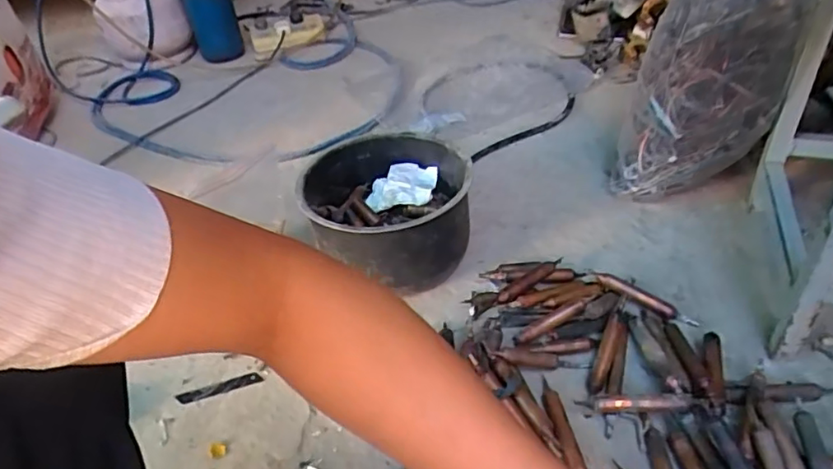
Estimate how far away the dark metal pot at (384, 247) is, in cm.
81.5
